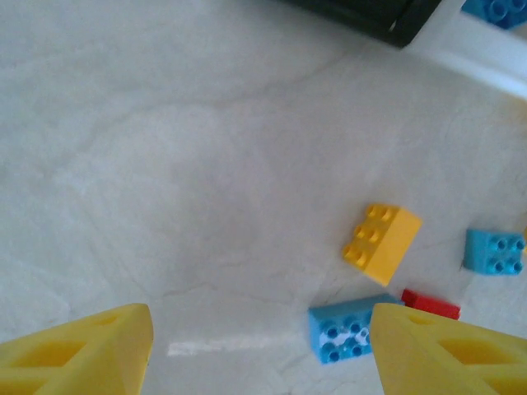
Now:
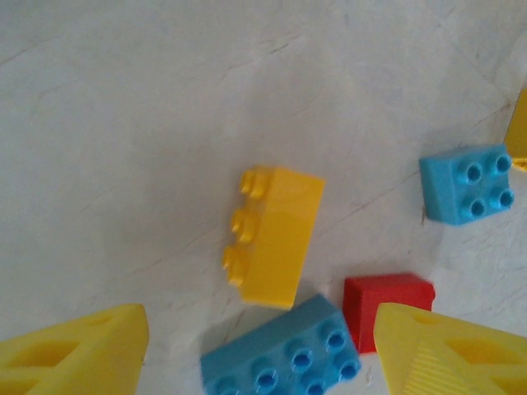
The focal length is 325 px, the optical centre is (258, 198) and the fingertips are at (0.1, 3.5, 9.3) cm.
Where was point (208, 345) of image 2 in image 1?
[315, 302]
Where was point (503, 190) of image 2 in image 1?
[516, 261]
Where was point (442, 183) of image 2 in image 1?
[480, 246]
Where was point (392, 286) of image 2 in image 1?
[433, 303]
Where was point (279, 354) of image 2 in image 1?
[364, 316]
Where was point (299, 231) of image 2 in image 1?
[402, 244]
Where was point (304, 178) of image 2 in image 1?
[413, 216]
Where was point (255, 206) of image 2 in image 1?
[381, 224]
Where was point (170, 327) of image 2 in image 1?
[299, 283]
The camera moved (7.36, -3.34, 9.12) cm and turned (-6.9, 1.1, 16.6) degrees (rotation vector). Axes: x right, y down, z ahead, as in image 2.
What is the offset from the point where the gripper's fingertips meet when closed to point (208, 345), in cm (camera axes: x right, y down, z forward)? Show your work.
In image 1: (315, 302)
Lens distortion: small
Corrected for the turn = (315, 302) rotated by (6.9, -1.1, -16.6) degrees = (328, 242)
Parallax in x = 328 - 208 = 120 px
Pixels from centre = 328 - 258 = 70 px
Depth = (focal length * move right - pixels from centre * move ahead) / parallax = (325 * 7.36 - 70 * 9.12) / 120 = (2392 - 638.4) / 120 = 1753.6 / 120 = 14.6 cm
Right of the camera = (x - centre x) * depth / focal length = (208 - 258) * 14.6 / 325 = -2.2 cm
Down from the camera = (y - centre y) * depth / focal length = (345 - 198) * 14.6 / 325 = 6.6 cm
From the fingertips = (right, down, depth) - fingertips = (-2.2, 6.6, 14.6) - (0.1, 3.5, 9.3) = (-2.3, 3.1, 5.3) cm
Between the fingers? no
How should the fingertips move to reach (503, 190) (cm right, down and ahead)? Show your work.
In image 1: (516, 261)
Lens distortion: small
Corrected for the turn = (516, 261) rotated by (6.9, -1.1, -16.6) degrees = (507, 147)
Parallax in y = 147 - 190 = -43 px
Pixels from centre = 147 - 198 = -51 px
Depth = (focal length * move down - pixels from centre * move ahead) / parallax = (325 * (-3.34) - (-51) * 9.12) / (-43) = (-1085.5 - (-465.12)) / (-43) = -620.38 / (-43) = 14.4 cm
Right of the camera ≈ 11.0 cm
Down from the camera ≈ -0.4 cm
From the fingertips = (right, down, depth) - fingertips = (11.0, -0.4, 14.4) - (0.1, 3.5, 9.3) = (10.9, -3.9, 5.1) cm
Between the fingers? no
